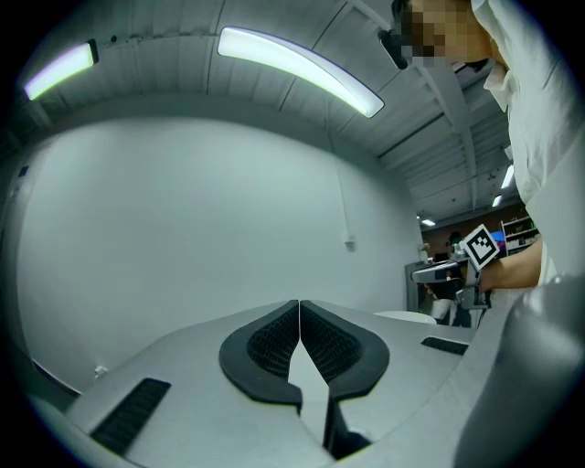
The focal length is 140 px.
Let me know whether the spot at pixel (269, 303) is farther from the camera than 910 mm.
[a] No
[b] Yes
[a]
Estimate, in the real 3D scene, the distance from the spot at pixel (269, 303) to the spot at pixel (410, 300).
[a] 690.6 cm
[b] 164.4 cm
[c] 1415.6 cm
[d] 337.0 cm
[b]
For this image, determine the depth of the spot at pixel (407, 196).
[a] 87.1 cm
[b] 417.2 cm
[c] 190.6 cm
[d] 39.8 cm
[c]
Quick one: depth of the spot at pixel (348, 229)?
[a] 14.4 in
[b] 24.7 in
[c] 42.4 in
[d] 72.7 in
[c]
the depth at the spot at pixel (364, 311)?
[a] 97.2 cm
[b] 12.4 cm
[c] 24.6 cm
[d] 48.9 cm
[a]
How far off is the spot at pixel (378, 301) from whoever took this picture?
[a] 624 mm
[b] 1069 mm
[b]
